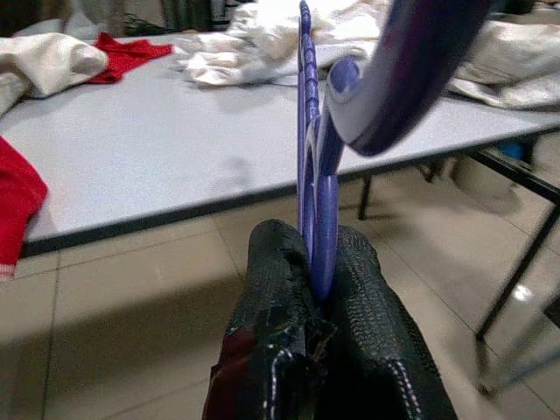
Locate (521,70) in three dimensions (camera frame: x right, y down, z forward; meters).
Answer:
(0.316, -0.179, 0.465)

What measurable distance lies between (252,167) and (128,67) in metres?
0.390

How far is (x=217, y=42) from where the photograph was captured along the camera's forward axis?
0.551 meters

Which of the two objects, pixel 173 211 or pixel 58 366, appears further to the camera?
pixel 58 366

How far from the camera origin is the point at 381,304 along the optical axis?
2.39 inches

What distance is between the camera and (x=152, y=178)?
30.2cm

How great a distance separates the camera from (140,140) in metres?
0.362

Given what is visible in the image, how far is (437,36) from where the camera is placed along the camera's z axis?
0.041 metres

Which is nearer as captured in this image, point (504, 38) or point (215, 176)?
point (215, 176)

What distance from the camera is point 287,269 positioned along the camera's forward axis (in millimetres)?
66

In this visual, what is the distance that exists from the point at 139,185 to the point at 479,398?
3.041 feet

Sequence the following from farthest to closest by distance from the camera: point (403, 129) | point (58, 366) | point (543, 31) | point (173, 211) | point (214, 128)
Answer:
point (58, 366) → point (543, 31) → point (214, 128) → point (173, 211) → point (403, 129)

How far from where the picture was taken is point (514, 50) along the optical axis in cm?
46.1

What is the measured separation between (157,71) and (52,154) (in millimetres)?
286

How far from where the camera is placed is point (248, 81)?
517 mm

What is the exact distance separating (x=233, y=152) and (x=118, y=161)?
0.343ft

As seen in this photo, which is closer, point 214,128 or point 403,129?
point 403,129

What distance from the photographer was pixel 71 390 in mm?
819

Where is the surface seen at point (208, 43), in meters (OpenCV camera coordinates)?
(-0.109, -0.252, 0.547)

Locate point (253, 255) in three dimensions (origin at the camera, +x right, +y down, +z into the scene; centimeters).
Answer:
(-0.5, 1.0, 7.2)

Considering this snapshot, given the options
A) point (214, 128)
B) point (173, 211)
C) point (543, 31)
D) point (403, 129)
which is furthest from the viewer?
point (543, 31)

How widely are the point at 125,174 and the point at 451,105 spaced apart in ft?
1.345
